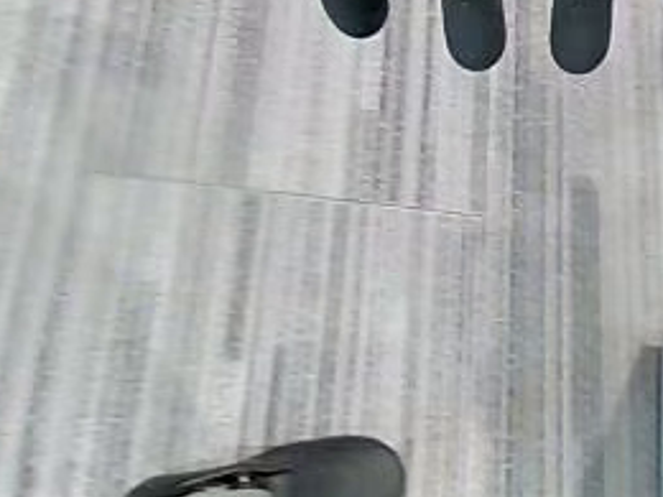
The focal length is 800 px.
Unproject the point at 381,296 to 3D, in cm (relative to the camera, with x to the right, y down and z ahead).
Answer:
(3.9, 3.7, 63.5)

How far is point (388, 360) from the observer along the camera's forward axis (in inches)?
24.66

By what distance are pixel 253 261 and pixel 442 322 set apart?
150mm

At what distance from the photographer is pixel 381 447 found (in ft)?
2.007

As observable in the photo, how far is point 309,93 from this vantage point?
67.1cm

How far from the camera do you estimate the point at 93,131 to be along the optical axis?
66.4 centimetres

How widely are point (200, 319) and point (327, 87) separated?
20.5 centimetres

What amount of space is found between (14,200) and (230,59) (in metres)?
0.182

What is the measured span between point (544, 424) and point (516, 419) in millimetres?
23

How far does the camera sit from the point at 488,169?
0.656 m

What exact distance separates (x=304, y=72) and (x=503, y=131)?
172 mm

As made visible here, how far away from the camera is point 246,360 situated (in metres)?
0.629

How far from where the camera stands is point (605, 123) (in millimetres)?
665

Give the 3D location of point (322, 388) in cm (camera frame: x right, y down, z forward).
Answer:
(-0.3, 10.2, 62.3)

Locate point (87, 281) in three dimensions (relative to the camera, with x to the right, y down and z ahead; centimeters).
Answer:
(-16.5, 2.0, 64.1)

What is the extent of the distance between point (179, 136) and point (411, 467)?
308 millimetres

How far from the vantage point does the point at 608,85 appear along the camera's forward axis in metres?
0.671

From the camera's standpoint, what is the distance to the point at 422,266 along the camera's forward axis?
25.20 inches
